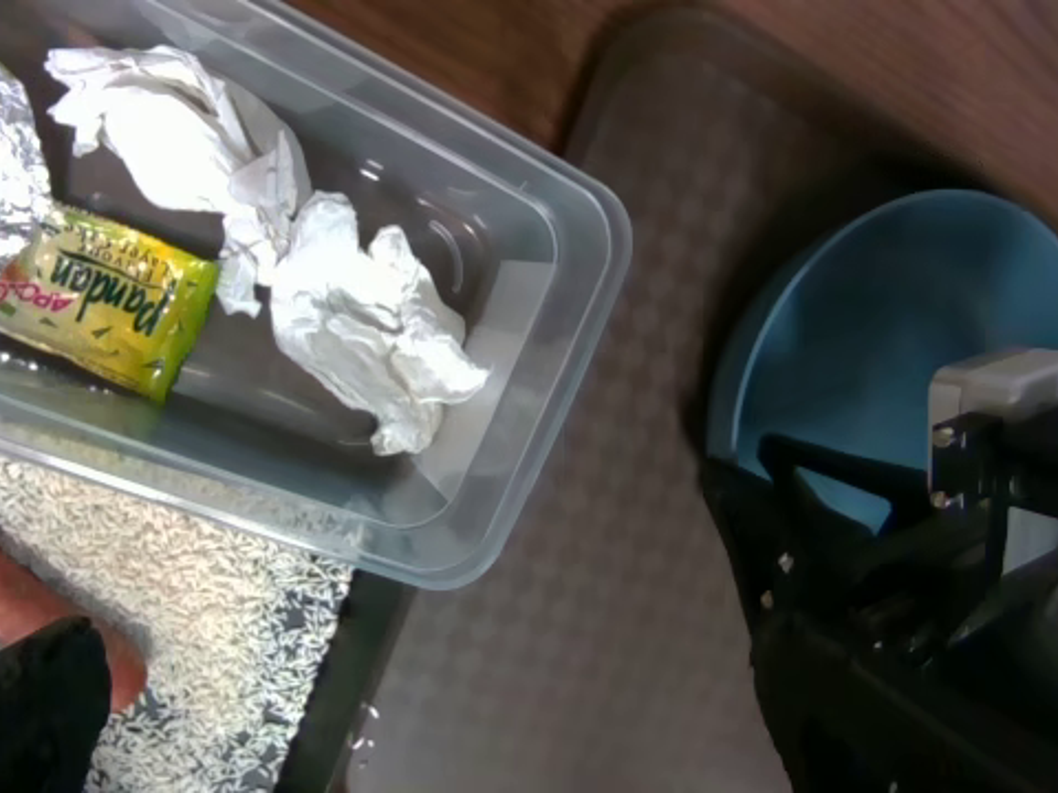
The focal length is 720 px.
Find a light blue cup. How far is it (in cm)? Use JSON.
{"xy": [942, 283], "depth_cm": 34.3}
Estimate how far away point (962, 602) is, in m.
0.216
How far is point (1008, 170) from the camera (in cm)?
36.5
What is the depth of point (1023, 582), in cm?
21.5
